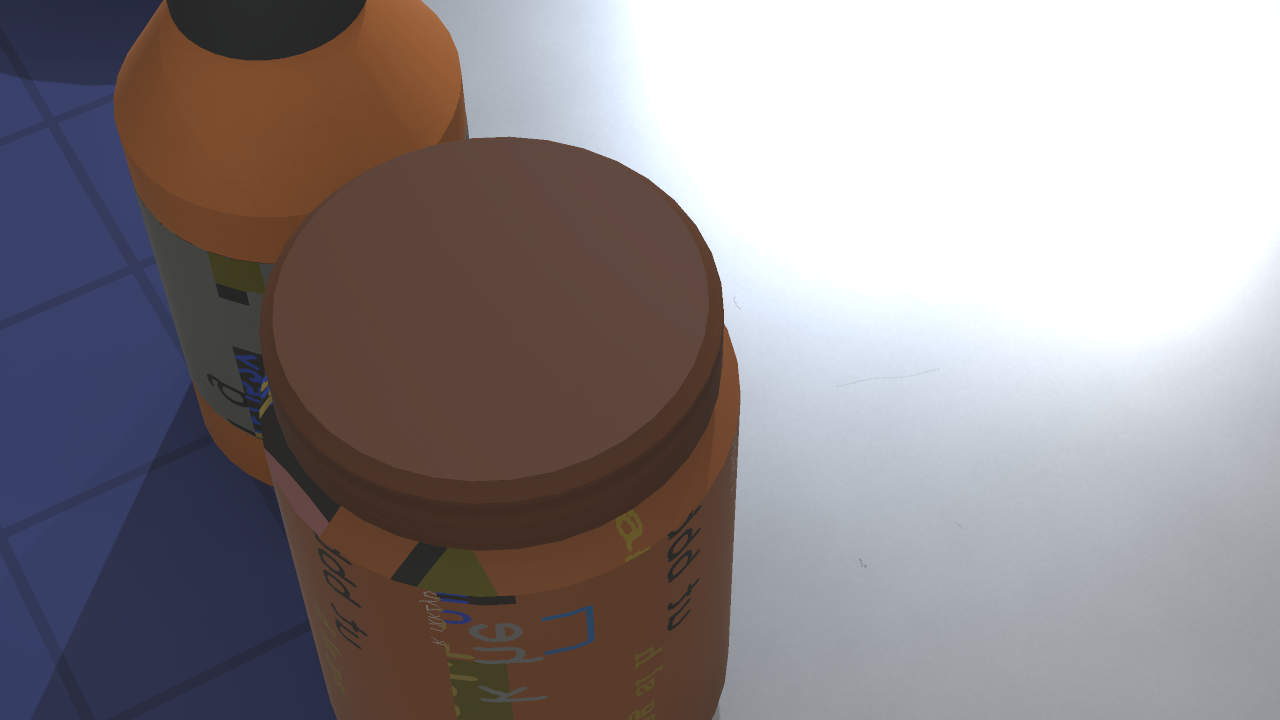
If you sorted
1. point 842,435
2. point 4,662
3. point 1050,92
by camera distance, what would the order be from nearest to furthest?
point 4,662 → point 842,435 → point 1050,92

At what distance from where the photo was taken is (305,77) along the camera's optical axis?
0.316 meters

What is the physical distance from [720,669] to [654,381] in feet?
0.271

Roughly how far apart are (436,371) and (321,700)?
0.102 meters

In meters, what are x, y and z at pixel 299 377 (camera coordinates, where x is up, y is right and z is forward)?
(-0.002, -0.043, 0.277)

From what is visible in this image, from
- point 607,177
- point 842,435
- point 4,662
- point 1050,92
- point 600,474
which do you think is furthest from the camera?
point 1050,92

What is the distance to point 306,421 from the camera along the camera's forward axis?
274 mm

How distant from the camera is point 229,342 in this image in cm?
35.2

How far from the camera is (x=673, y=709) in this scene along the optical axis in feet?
1.075

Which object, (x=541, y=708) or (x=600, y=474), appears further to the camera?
(x=541, y=708)

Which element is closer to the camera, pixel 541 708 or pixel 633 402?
pixel 633 402

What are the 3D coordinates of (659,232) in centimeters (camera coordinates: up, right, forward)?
(1.7, 0.3, 29.1)

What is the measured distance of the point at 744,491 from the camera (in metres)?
0.384

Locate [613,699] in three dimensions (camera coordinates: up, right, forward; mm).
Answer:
(-49, -4, 311)

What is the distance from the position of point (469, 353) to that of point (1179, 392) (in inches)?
6.61

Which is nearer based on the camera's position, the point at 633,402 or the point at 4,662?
the point at 633,402

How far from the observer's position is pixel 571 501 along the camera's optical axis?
0.271 m

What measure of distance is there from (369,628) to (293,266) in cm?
5.1

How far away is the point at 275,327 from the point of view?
28.2cm

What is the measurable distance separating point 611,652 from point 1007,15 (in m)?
0.207

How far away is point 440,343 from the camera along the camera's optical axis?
28.0 centimetres

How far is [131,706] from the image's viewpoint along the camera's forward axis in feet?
1.179
